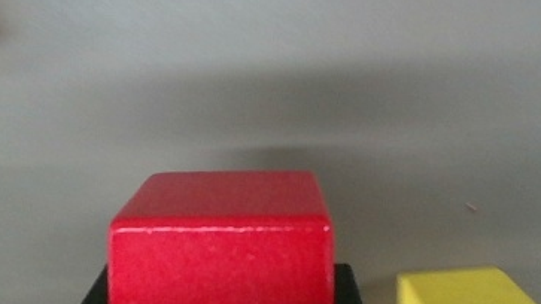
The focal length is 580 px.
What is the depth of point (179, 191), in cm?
15.5
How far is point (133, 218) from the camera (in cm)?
13.2
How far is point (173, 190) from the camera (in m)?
0.16
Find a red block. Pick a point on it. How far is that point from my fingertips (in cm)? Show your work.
Where the fingertips would meet: at (227, 293), depth: about 16.4 cm
Red block: at (221, 258), depth: about 13.1 cm
Forward = object depth - fingertip depth = 13.1 - 16.4 = -3.3 cm
Right of the fingertips: about 0.1 cm
Down from the fingertips: about -2.1 cm
Distance = sqrt(forward^2 + right^2 + down^2) = sqrt((-3.3)^2 + 0.1^2 + (-2.1)^2) = 3.9 cm
